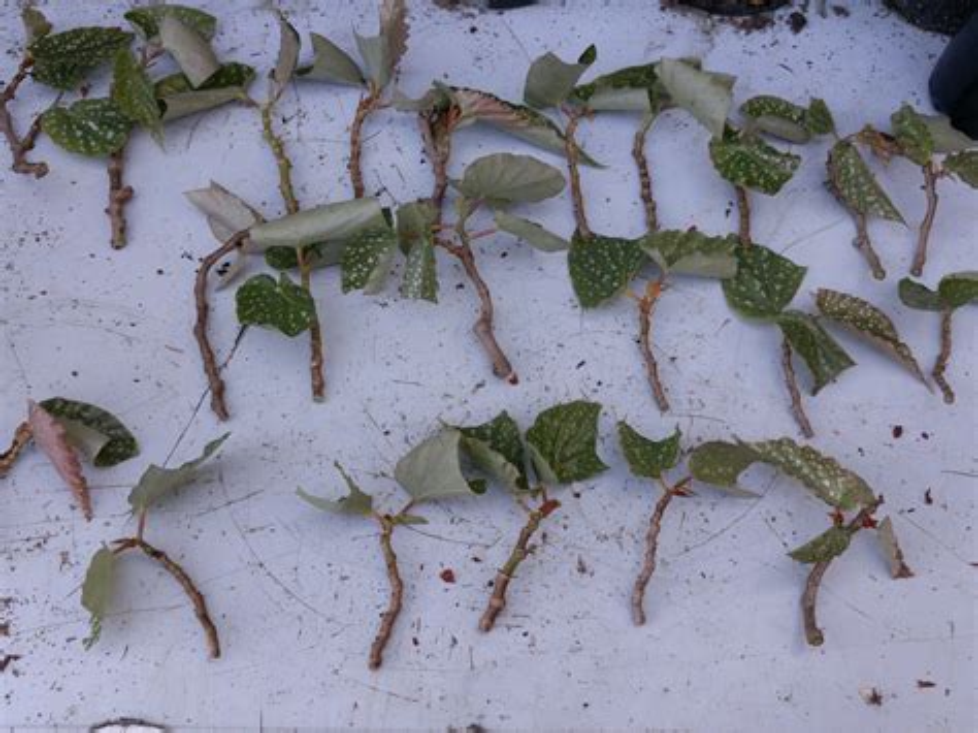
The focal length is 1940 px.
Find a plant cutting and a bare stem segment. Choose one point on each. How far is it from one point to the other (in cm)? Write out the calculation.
Plant cutting: at (122, 546), depth ≈ 97.6 cm
Bare stem segment: at (205, 319), depth ≈ 105.6 cm
Gap in the image plane ≈ 12.0 cm
Depth gap = 105.6 − 97.6 = 8.0 cm
Distance = √(gap in the image plane² + depth gap²) = √(12.0² + 8.0²) = 14.4 cm
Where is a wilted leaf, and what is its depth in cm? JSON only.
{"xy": [58, 453], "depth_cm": 98.2}
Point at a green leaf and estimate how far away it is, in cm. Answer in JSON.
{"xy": [867, 325], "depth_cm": 107.2}
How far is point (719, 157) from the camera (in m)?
1.106
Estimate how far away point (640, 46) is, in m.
1.210
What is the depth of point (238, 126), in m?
1.143
